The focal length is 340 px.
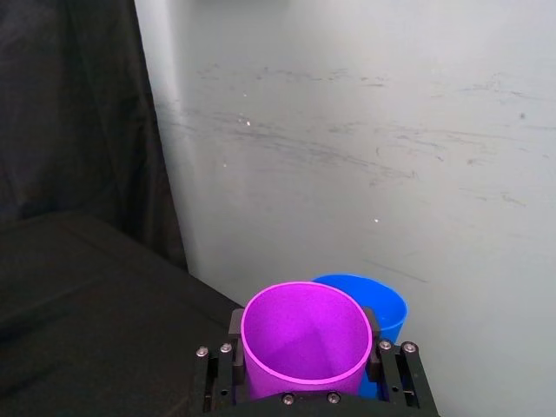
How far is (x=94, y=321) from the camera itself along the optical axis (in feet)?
1.444

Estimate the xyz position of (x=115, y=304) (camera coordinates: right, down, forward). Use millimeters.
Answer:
(-226, 133, 473)

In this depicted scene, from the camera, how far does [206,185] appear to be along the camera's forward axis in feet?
3.052

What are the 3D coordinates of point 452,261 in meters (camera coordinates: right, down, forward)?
(0.290, 0.087, 0.565)

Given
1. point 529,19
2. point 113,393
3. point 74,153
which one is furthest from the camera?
point 74,153

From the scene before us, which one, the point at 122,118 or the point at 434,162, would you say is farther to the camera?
the point at 122,118

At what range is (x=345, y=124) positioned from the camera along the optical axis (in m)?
0.611

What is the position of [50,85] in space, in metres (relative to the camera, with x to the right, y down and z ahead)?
(-0.458, -0.250, 0.685)

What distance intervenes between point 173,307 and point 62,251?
28.1 cm

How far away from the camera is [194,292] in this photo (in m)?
0.501

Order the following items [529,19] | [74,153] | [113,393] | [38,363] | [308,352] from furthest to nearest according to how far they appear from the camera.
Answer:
[74,153]
[529,19]
[38,363]
[113,393]
[308,352]

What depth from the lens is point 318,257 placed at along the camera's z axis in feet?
2.473

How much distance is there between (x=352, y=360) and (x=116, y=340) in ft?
1.169

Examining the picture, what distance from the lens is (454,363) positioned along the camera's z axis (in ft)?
2.049

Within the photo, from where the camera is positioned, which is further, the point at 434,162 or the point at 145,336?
the point at 434,162

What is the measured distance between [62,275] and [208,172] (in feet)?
1.481

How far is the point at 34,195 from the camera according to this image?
71.9 cm

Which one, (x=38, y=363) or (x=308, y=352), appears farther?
(x=38, y=363)

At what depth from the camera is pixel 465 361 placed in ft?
2.004

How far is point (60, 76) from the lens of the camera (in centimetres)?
69.1

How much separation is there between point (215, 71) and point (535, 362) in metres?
0.814

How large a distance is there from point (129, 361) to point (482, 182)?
52.7 cm

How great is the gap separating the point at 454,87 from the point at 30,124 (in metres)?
0.773
